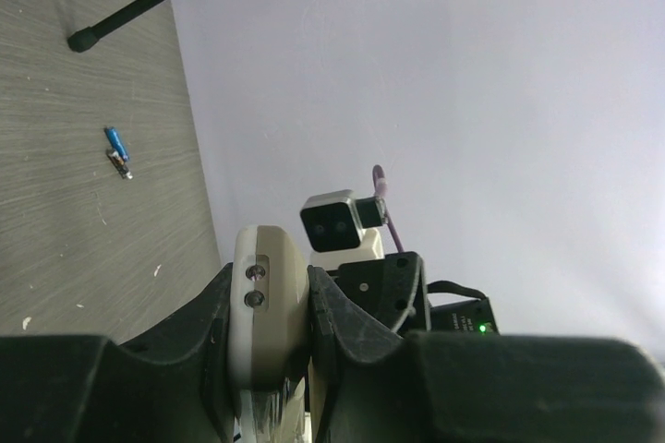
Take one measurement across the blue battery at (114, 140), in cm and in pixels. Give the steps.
Physical size ≈ 4.3 cm
Endpoints: (108, 127), (126, 161)
Size in pixels = √((126 - 108)² + (161 - 127)²) = 38 px
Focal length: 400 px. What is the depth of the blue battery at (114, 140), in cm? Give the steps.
Distance from the camera = focal length × physical size / size in pixels = 400 × 4.3 / 38 = 45.3 cm
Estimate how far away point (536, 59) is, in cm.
72.1
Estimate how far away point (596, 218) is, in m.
0.774
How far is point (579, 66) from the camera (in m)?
0.717
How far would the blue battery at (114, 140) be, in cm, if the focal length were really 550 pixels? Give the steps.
Distance from the camera = focal length × physical size / size in pixels = 550 × 4.3 / 38 = 62.2 cm
